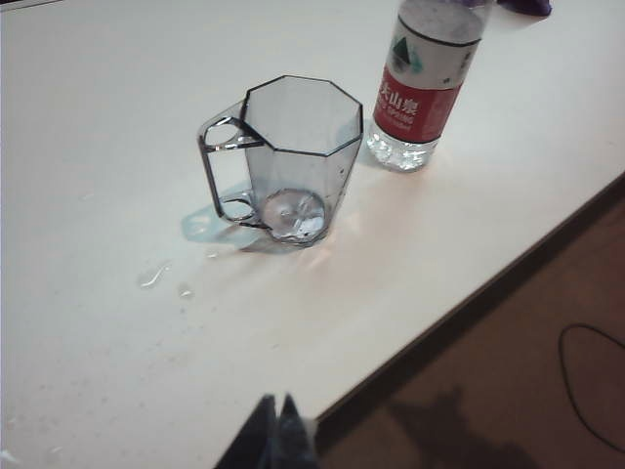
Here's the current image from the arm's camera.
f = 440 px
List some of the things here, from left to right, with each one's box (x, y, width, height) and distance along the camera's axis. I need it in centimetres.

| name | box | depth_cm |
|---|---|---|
| clear plastic mug | [197, 75, 166, 170] | 33.6 |
| plastic water bottle | [366, 0, 127, 172] | 30.7 |

